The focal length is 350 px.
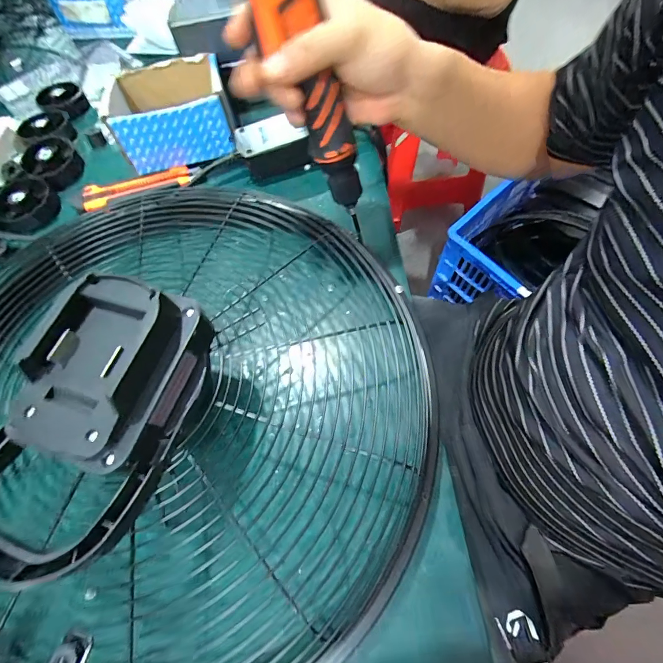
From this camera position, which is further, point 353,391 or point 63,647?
point 353,391

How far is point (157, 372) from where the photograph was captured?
224mm

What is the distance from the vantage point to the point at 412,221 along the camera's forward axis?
125.4cm

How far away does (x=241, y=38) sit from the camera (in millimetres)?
252

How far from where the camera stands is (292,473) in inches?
11.45

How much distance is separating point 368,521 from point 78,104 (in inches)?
26.52

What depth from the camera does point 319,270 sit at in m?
0.365

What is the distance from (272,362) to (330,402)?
0.220 ft

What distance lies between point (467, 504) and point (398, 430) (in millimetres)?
173

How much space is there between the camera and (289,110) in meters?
0.262

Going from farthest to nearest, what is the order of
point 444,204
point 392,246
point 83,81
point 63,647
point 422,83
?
point 444,204 > point 83,81 > point 392,246 > point 422,83 > point 63,647

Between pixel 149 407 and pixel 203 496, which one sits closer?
pixel 149 407

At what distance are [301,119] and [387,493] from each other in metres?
0.304

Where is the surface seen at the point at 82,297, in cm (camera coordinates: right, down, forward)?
(-16.2, -2.2, 22.6)

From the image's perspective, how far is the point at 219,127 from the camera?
0.405 metres

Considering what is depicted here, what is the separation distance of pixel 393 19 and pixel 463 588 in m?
0.397

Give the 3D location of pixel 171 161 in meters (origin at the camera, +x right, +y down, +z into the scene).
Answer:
(-0.198, -0.210, 0.429)

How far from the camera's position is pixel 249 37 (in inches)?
9.97

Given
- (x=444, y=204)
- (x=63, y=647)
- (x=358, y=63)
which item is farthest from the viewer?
(x=444, y=204)

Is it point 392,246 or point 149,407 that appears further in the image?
point 392,246

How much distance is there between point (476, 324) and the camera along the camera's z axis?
457 millimetres

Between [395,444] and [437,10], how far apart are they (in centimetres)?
75.9

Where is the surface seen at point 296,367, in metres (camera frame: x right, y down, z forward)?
(-0.034, 0.034, 0.328)
